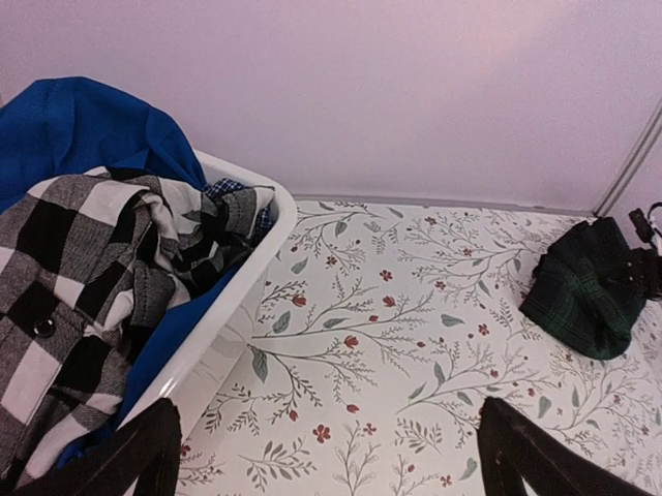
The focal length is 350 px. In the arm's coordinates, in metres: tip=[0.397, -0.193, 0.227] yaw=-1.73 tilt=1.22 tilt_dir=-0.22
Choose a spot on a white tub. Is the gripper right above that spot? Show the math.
White tub: pixel (222, 315)
Going straight down, the gripper lands at: (282, 484)
Error right in the picture ≈ -0.045 m
Error up in the picture ≈ 0.067 m
Picture right, in the arm's axes = (cos(yaw), sin(yaw)) = (cos(-1.73), sin(-1.73)) = (-0.159, -0.987)
Picture up, in the arm's axes = (-sin(yaw), cos(yaw)) = (0.987, -0.159)
Move = error right × picture right + error up × picture up = -0.045 × (-0.159, -0.987) + 0.067 × (0.987, -0.159) = (0.073, 0.034) m
New position = tip + move = (0.397, -0.193) + (0.073, 0.034) = (0.470, -0.159) m
Length of the move = √(0.073² + 0.034²) = 0.081 m
Lined up (within 0.02 m)? 0.081 ≥ 0.02, so no
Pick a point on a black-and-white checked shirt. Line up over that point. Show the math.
Black-and-white checked shirt: pixel (94, 270)
Going straight down, the gripper lands at: (282, 484)
Error right in the picture ≈ -0.126 m
Error up in the picture ≈ 0.080 m
Picture right, in the arm's axes = (cos(yaw), sin(yaw)) = (cos(-1.73), sin(-1.73)) = (-0.159, -0.987)
Picture up, in the arm's axes = (-sin(yaw), cos(yaw)) = (0.987, -0.159)
Move = error right × picture right + error up × picture up = -0.126 × (-0.159, -0.987) + 0.080 × (0.987, -0.159) = (0.099, 0.112) m
New position = tip + move = (0.397, -0.193) + (0.099, 0.112) = (0.496, -0.081) m
Length of the move = √(0.099² + 0.112²) = 0.149 m
Lined up already (within 0.02 m)? 0.149 ≥ 0.02, so no
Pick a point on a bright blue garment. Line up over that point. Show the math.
Bright blue garment: pixel (72, 128)
Going straight down, the gripper lands at: (282, 484)
Error right in the picture ≈ -0.210 m
Error up in the picture ≈ 0.199 m
Picture right, in the arm's axes = (cos(yaw), sin(yaw)) = (cos(-1.73), sin(-1.73)) = (-0.159, -0.987)
Picture up, in the arm's axes = (-sin(yaw), cos(yaw)) = (0.987, -0.159)
Move = error right × picture right + error up × picture up = -0.210 × (-0.159, -0.987) + 0.199 × (0.987, -0.159) = (0.230, 0.176) m
New position = tip + move = (0.397, -0.193) + (0.230, 0.176) = (0.627, -0.017) m
Length of the move = √(0.230² + 0.176²) = 0.290 m
Lined up already (within 0.02 m)? 0.290 ≥ 0.02, so no
